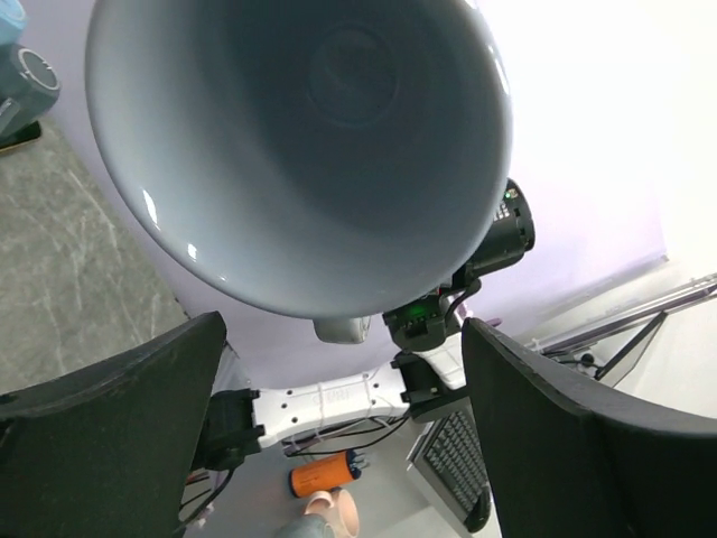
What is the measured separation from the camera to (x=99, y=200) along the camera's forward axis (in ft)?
2.21

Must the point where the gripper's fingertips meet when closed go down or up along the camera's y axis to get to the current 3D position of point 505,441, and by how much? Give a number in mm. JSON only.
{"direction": "down", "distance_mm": 22}

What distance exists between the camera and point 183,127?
0.10 metres

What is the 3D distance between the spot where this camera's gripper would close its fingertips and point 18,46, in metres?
0.56

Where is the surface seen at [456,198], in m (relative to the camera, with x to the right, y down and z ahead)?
(0.023, -0.017, 0.100)

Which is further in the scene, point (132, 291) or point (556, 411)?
point (132, 291)

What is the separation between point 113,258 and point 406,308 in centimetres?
50.7

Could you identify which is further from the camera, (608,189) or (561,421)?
(608,189)

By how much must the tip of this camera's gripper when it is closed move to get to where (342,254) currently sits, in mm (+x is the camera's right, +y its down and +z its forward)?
(2, -22, -33)

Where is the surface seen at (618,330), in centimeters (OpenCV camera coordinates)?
(47.4, 10.5, 78.7)

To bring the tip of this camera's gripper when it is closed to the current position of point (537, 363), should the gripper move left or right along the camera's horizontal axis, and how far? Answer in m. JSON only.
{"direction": "right", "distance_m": 0.047}

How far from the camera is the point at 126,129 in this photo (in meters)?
0.09

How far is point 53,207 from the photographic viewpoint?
58.1 centimetres

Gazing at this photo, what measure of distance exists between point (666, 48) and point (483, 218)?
2.762 ft

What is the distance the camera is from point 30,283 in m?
0.50

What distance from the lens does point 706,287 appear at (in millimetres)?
757

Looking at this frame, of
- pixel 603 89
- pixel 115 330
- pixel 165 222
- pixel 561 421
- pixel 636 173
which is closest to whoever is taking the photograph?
pixel 561 421

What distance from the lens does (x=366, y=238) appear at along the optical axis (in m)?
0.12

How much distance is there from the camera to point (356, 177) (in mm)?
130

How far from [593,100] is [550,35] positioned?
0.429 ft

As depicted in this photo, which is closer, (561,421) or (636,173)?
(561,421)

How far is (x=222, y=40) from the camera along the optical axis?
0.10 m

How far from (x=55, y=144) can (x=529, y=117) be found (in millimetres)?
740

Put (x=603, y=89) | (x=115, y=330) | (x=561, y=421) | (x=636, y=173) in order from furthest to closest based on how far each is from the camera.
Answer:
1. (x=636, y=173)
2. (x=603, y=89)
3. (x=115, y=330)
4. (x=561, y=421)

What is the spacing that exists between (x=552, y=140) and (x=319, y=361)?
590mm

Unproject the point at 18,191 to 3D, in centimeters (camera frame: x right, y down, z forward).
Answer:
(-42.1, -10.0, 53.9)

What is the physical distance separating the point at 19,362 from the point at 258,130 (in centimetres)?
48.1
